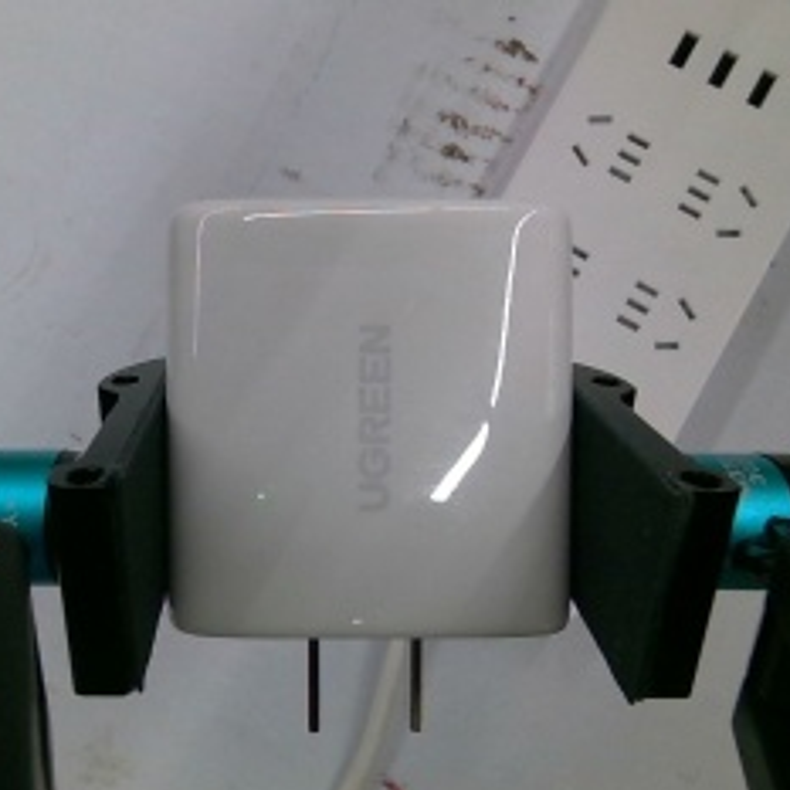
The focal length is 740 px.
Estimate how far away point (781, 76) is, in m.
0.238
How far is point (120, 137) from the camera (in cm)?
27.8
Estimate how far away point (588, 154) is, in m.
0.241
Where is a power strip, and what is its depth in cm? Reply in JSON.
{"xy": [713, 89], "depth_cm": 23.9}
